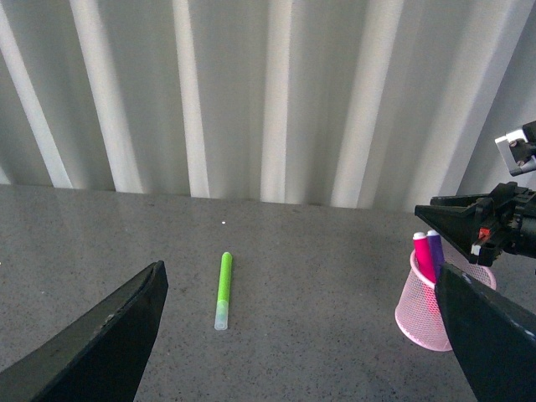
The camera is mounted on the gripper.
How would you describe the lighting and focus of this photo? Evenly lit and mostly in focus
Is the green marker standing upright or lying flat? The green marker is lying flat on the surface.
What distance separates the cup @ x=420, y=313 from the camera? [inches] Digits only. 15.2
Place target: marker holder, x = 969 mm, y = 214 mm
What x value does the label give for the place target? The label gives an x value of 969 mm.
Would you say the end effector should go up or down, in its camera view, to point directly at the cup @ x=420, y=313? down
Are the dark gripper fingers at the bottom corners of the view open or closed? The gripper is open, with its fingers spread wide apart.
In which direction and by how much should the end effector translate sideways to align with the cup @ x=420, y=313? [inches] right: 6.6
